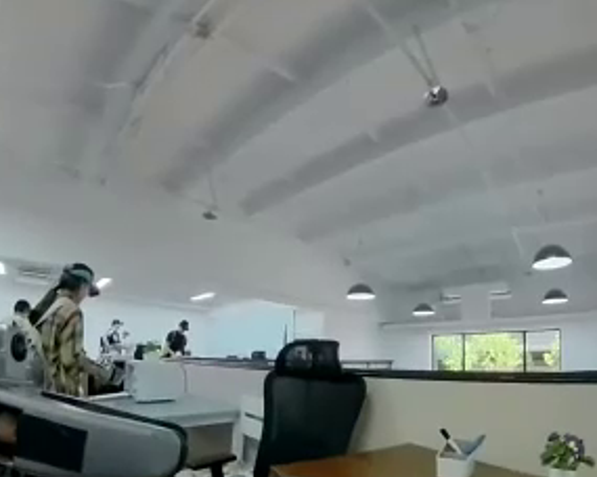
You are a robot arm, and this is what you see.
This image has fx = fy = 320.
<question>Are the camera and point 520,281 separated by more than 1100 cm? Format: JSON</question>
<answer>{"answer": false}</answer>
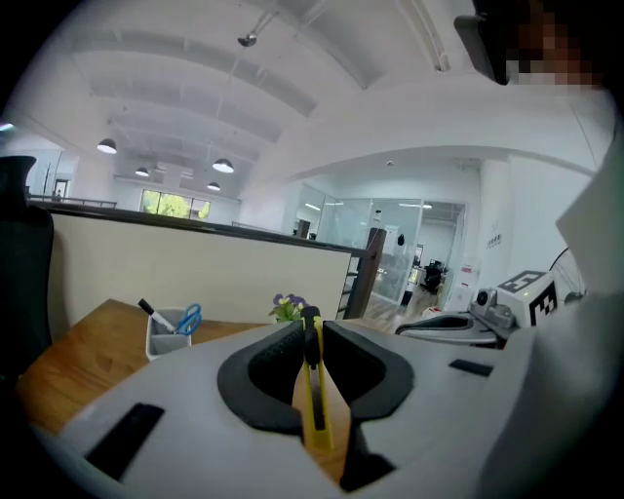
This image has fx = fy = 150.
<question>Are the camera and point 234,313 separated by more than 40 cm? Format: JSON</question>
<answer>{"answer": true}</answer>
